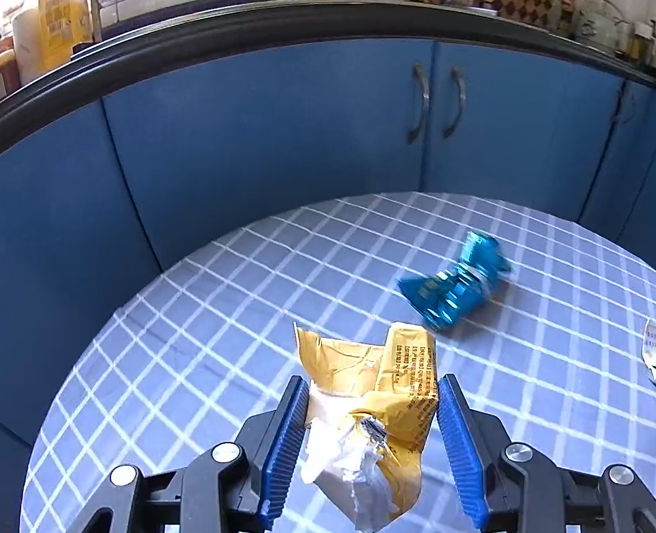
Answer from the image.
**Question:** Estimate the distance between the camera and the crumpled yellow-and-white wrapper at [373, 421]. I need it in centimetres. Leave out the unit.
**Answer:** 9.3

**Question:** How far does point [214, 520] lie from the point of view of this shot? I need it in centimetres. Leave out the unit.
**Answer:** 5.2

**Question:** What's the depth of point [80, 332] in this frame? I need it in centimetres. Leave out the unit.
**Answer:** 34.4

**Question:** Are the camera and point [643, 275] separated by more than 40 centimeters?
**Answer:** No

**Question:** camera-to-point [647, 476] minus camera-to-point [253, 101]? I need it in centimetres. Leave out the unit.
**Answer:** -20.6

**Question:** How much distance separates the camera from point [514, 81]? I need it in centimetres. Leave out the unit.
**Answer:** 45.5

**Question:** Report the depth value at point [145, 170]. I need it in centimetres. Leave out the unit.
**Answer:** 30.3

